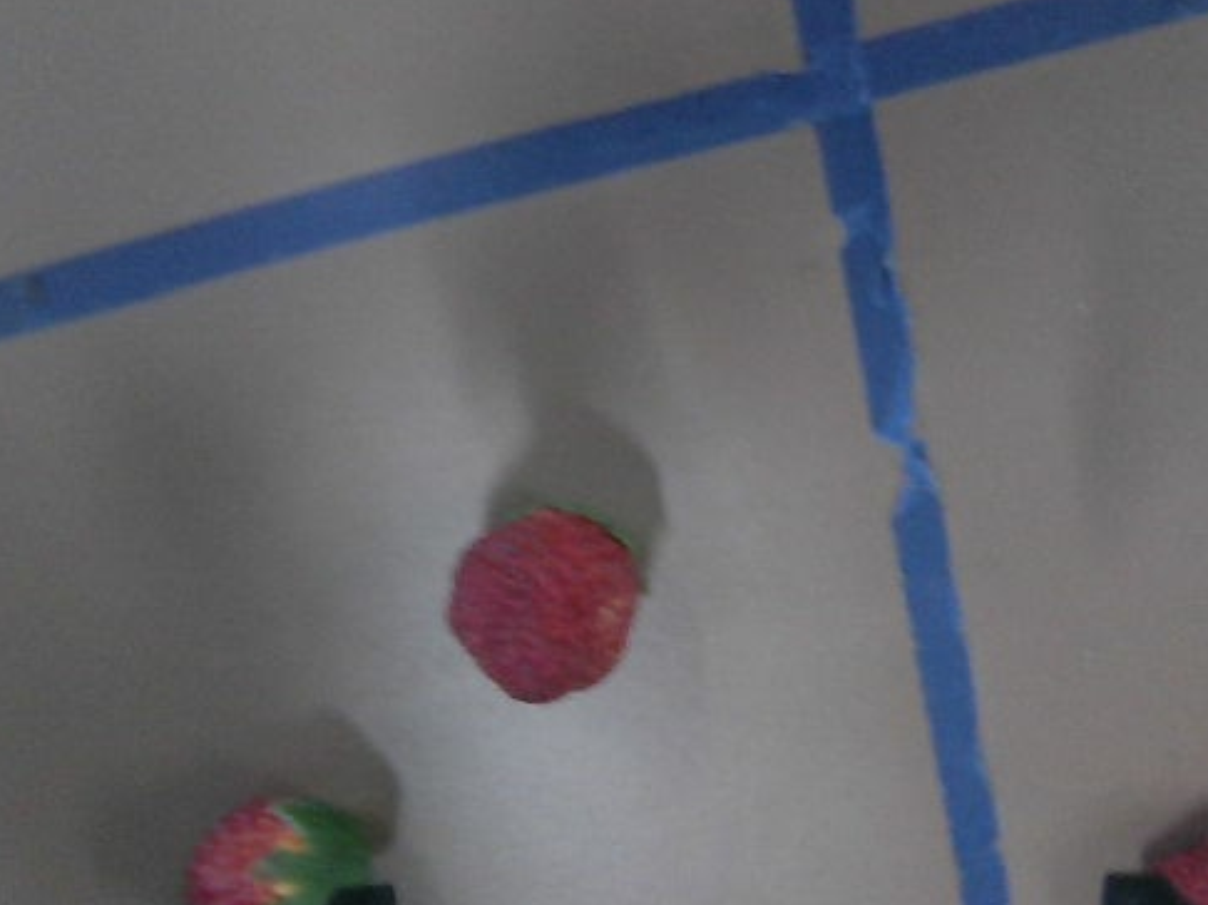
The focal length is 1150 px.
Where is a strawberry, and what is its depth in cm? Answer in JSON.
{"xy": [548, 585], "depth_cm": 17.8}
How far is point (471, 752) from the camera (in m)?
0.216
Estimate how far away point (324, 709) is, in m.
0.213
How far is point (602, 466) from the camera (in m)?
0.203
